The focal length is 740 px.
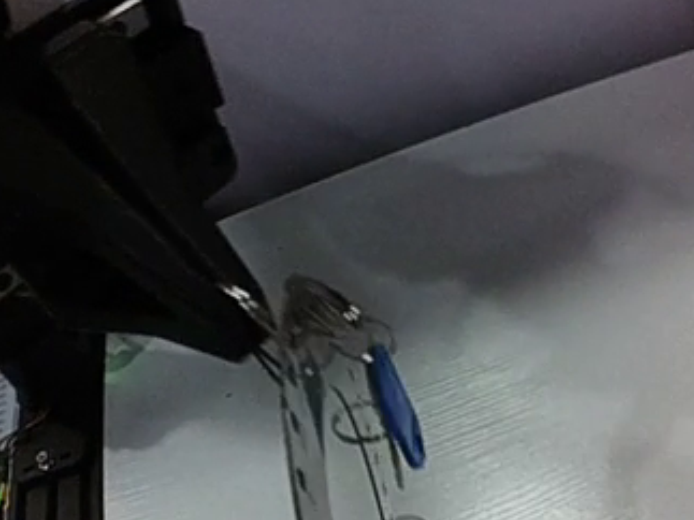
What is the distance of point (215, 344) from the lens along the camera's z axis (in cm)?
14.2

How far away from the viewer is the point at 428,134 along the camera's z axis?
786 mm

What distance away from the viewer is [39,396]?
22.05 inches

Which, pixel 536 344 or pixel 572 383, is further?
pixel 536 344

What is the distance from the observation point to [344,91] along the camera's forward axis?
2.419 feet

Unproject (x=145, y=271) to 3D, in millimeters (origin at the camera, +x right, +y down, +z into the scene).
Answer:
(-39, 2, 139)

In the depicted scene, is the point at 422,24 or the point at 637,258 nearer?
the point at 637,258

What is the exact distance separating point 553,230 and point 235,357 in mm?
460

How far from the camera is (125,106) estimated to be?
0.151 meters

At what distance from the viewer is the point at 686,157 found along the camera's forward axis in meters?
0.581

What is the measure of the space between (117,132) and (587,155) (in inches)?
21.39

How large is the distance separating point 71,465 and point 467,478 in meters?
0.294

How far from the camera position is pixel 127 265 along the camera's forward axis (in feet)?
0.461

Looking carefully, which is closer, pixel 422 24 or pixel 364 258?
pixel 364 258

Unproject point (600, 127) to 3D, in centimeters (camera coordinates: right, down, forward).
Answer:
(23.4, -12.4, 64.8)

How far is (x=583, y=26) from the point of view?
759mm

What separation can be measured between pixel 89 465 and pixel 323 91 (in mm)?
424
